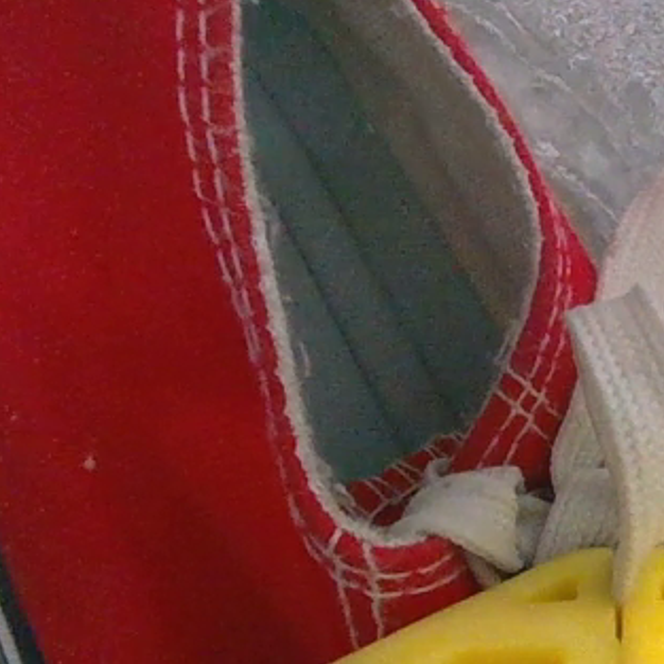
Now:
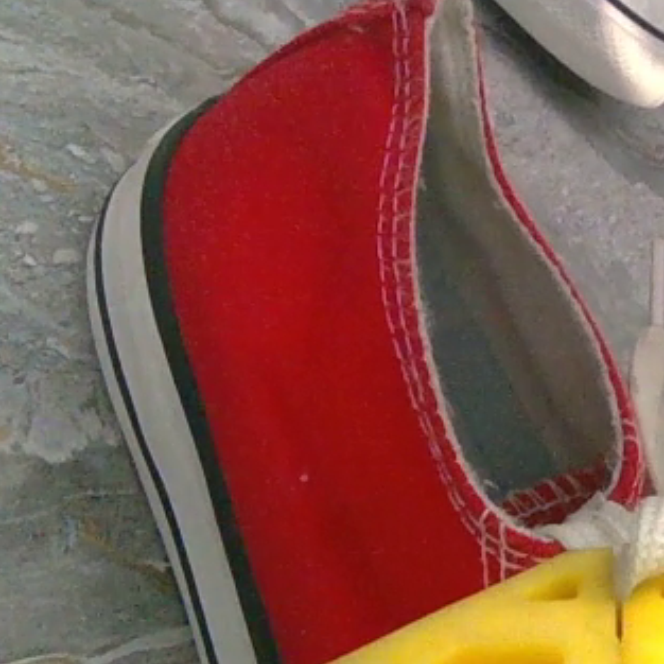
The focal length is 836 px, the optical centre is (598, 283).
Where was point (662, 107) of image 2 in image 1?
out of view
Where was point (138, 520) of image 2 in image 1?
out of view
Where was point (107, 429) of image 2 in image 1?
out of view
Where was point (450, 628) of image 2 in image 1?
on the gripper
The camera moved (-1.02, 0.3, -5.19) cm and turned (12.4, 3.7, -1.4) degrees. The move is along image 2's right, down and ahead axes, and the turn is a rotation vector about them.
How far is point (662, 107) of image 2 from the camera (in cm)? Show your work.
Match in image 1: out of view, so can't triangulate
Estimated depth ≈ 35.7 cm
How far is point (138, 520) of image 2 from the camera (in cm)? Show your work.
Match in image 1: out of view, so can't triangulate
Estimated depth ≈ 13.5 cm
